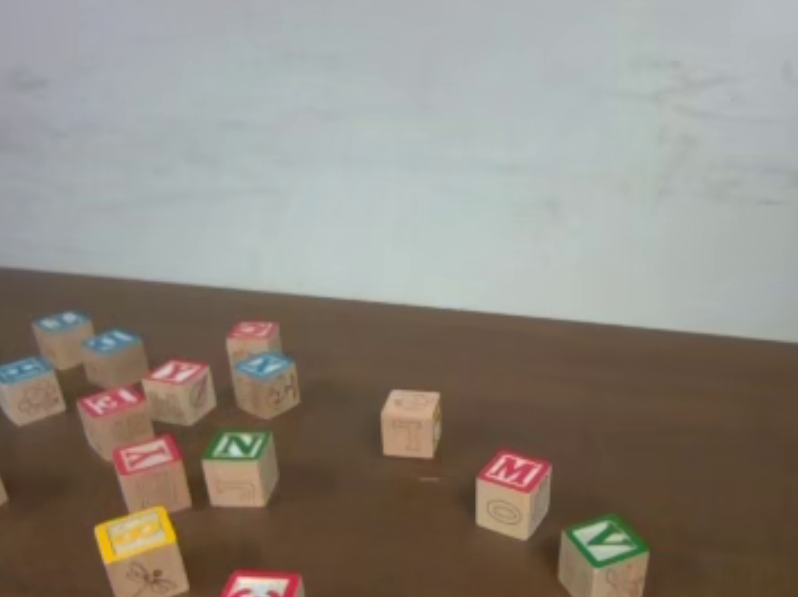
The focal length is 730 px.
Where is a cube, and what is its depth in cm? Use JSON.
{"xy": [600, 548], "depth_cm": 32.9}
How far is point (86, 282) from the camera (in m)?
0.68
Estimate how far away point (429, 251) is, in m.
0.63
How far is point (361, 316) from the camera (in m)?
0.63
